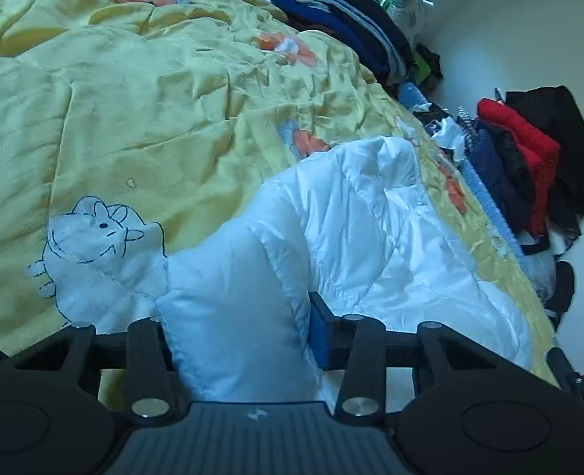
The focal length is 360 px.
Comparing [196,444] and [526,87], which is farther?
[526,87]

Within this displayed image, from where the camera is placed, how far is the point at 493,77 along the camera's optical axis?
82.47 inches

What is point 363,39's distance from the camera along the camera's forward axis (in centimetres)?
59.2

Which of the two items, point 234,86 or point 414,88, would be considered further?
point 414,88

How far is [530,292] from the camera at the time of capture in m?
0.710

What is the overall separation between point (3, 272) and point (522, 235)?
1952 millimetres

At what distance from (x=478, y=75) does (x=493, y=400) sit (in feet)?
9.133

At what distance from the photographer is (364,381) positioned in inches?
2.83

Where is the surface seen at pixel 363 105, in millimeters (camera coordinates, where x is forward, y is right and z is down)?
(458, 99, -176)

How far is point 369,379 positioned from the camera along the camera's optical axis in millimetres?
73

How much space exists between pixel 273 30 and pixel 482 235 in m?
0.509

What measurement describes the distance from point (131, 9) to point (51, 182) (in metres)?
0.230

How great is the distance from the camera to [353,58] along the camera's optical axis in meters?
0.521

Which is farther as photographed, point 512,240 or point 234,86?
point 512,240

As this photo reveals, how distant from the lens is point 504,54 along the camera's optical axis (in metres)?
2.021

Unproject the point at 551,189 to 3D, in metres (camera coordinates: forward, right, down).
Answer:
(1.418, 1.289, -0.208)

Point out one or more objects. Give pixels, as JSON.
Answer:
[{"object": "white padded garment", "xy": [356, 233]}]

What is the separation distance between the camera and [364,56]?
602mm
